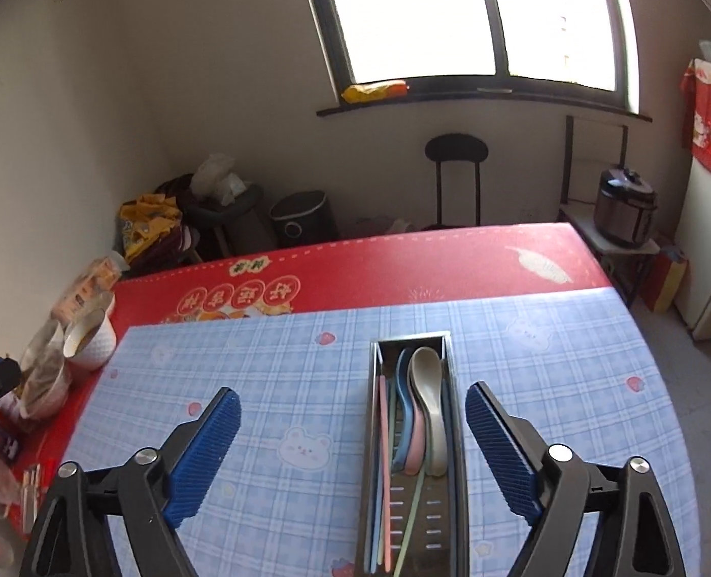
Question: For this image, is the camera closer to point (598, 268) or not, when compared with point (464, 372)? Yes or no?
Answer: No

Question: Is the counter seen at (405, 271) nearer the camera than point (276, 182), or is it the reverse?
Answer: the counter seen at (405, 271)

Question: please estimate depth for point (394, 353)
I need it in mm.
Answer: I'd estimate 376 millimeters.

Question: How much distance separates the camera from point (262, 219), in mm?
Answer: That's 1344 millimeters.

